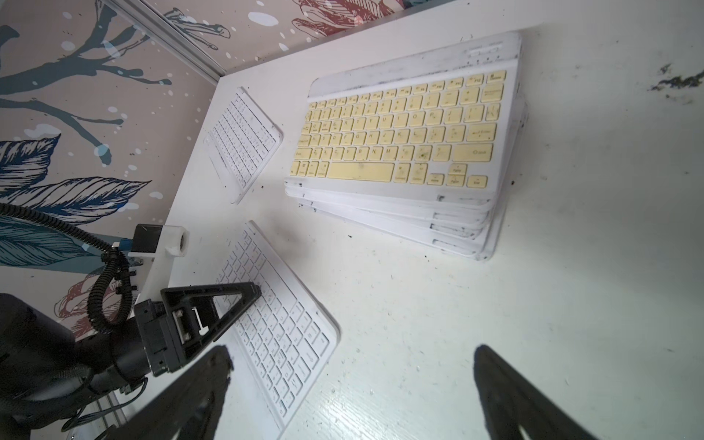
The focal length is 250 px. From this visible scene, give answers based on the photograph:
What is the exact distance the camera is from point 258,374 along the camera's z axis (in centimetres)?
31.6

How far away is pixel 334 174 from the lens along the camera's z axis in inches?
11.24

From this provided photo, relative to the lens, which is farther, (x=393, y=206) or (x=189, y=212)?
(x=189, y=212)

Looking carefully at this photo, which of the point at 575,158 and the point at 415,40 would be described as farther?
the point at 415,40

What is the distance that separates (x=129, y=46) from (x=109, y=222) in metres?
0.372

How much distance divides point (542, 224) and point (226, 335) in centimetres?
41.2

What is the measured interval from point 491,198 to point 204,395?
0.207 metres

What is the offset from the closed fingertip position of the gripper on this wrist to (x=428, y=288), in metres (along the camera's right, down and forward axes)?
(0.074, 0.013, 0.141)

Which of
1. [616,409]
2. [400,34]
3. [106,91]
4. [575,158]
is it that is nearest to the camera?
[616,409]

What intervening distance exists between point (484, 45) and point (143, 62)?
72.2 cm

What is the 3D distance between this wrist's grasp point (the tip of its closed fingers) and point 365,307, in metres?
0.174

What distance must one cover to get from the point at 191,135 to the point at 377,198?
65.2cm

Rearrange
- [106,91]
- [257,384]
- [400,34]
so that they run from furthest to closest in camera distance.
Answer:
1. [106,91]
2. [400,34]
3. [257,384]

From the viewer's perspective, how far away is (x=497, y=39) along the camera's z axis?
0.218m

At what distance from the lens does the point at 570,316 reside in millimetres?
179

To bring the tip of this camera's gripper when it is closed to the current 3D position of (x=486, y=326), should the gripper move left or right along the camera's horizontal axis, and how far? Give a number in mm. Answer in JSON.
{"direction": "right", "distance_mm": 112}

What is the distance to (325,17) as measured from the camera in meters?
0.441

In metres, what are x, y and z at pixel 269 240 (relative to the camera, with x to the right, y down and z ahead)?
(-0.122, 0.032, 0.375)

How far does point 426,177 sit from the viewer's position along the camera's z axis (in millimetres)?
227

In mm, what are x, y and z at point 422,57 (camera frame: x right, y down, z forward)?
(76, -156, 258)

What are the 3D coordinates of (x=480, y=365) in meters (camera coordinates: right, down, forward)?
(0.047, 0.050, 0.089)

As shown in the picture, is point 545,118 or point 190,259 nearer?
point 545,118

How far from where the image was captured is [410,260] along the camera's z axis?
252mm

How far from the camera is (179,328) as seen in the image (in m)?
0.226

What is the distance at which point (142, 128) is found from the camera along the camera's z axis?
59.0cm

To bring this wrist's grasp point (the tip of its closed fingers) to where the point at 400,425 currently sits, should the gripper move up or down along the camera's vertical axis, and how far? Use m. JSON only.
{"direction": "down", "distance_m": 0.120}

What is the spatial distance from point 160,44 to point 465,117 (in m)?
0.736
